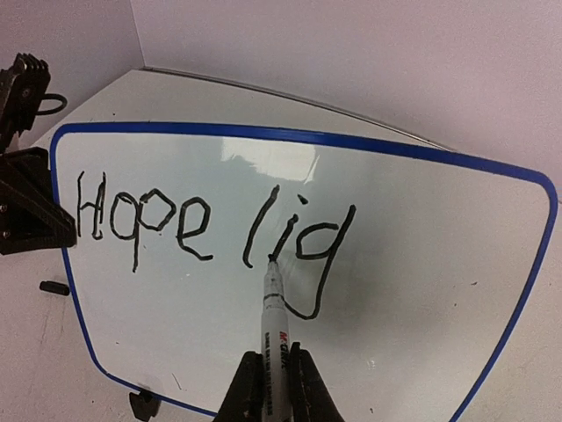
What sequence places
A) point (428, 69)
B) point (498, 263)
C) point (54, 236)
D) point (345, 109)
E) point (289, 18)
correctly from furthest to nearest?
point (345, 109) > point (289, 18) > point (428, 69) > point (54, 236) > point (498, 263)

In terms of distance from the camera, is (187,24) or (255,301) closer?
(255,301)

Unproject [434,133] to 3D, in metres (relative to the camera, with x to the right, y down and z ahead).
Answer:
(0.280, -0.137, 0.470)

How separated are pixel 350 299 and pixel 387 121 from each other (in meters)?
0.439

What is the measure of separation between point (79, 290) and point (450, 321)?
0.831ft

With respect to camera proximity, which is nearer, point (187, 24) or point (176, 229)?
point (176, 229)

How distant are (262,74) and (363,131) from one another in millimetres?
242

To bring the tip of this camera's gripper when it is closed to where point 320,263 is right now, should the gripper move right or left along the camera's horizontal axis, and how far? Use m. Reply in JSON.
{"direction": "right", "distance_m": 0.020}

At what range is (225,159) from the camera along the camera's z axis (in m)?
0.143

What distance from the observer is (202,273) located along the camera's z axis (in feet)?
0.536

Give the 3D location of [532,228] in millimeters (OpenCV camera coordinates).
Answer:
(142, 9, 125)

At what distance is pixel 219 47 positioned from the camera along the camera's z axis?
1.815ft

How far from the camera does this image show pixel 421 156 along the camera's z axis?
127mm

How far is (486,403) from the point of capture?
205 millimetres

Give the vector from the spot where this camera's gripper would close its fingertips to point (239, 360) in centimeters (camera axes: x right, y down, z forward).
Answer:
(-2.5, 4.5, 8.4)

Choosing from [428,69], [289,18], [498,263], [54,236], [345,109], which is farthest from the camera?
[345,109]

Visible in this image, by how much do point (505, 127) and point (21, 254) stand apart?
750 mm

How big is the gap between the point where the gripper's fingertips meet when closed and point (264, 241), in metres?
0.068

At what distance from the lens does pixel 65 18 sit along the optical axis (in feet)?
1.390

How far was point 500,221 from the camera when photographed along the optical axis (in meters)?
0.128

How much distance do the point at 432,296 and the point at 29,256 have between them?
1.452ft

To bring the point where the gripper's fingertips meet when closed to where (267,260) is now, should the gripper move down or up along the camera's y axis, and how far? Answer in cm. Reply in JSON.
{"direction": "up", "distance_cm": 2.6}

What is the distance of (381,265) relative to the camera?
0.145 metres

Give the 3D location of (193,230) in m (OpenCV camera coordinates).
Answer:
(-0.043, 0.010, 0.157)

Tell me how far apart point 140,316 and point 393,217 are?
6.66 inches

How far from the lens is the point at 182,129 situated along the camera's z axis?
143mm

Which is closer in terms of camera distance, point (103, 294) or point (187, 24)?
point (103, 294)
